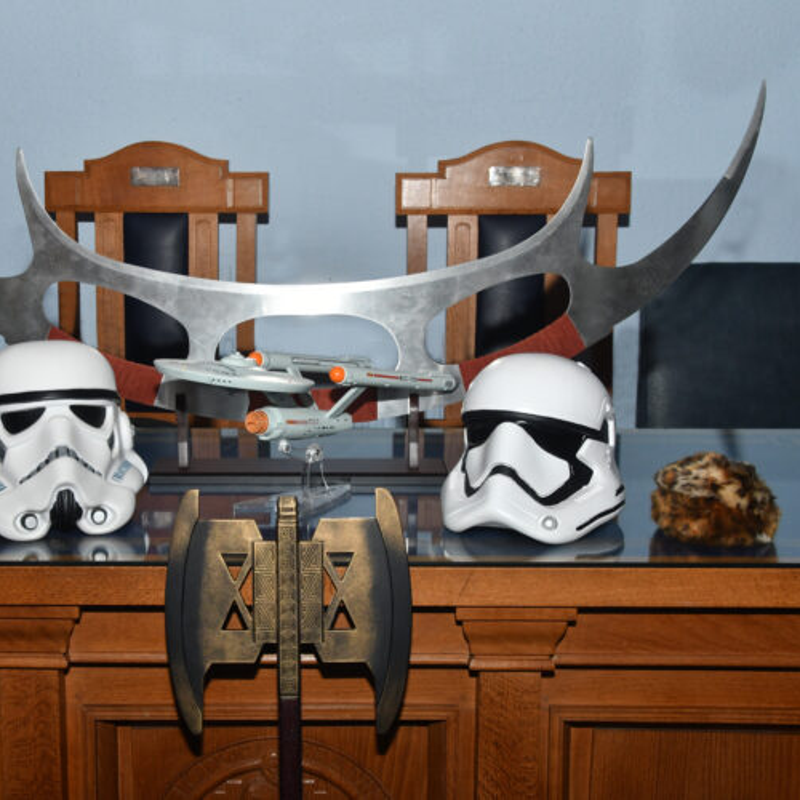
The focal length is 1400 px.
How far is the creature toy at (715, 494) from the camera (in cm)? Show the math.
Opposite edges: (650, 499), (777, 499)
Physical size ≈ 15.3 cm
Apparent size = 777 − 650 = 127 px
Depth = focal length × physical size ÷ apparent size = 1400 × 15.3 ÷ 127 = 168.7 cm
